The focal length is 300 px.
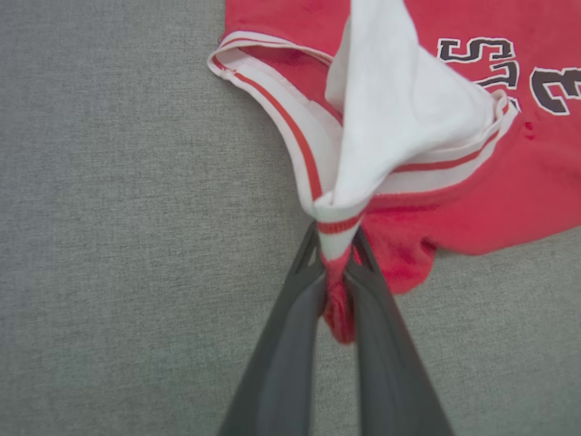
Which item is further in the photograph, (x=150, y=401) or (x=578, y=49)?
(x=578, y=49)

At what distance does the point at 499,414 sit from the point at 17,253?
0.895 feet

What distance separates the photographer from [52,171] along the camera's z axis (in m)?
0.17

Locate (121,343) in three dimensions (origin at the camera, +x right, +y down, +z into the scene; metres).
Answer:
(-0.081, 0.061, 0.151)

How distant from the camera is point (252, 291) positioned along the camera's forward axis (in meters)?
0.16

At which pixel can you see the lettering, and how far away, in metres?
[569, 91], 0.198 metres

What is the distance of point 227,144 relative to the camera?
173 millimetres

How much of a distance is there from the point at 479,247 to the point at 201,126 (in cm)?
17.7

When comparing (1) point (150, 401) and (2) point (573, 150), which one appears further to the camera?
(2) point (573, 150)

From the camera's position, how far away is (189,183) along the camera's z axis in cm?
16.7

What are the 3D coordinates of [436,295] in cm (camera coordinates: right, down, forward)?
(8.5, 4.5, 16.4)

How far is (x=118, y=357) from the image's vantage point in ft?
0.49

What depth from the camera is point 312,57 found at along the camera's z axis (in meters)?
0.18

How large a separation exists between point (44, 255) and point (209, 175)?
0.292 feet

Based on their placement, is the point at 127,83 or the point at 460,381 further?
the point at 127,83

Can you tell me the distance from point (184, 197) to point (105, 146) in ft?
0.17

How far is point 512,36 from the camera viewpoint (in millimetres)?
209

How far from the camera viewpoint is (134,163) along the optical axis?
0.553 ft
